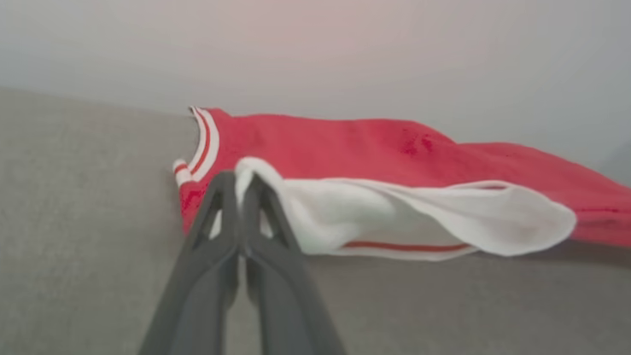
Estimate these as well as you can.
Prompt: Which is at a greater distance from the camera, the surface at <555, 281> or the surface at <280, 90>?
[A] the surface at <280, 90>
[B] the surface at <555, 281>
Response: A

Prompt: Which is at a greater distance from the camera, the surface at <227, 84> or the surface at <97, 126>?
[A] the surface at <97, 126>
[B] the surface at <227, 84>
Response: B

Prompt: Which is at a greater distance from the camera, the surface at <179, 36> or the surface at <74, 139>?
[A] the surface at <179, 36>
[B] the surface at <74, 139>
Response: A

